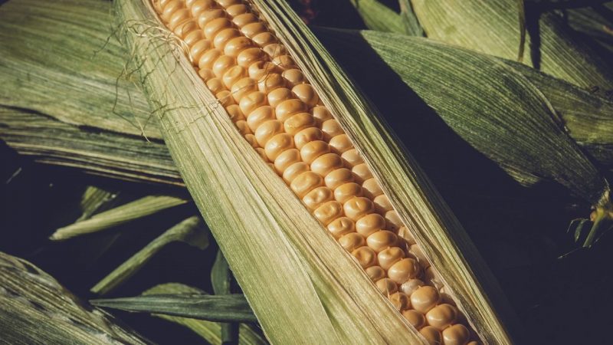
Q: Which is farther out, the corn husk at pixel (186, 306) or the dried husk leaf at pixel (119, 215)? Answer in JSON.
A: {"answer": "dried husk leaf"}
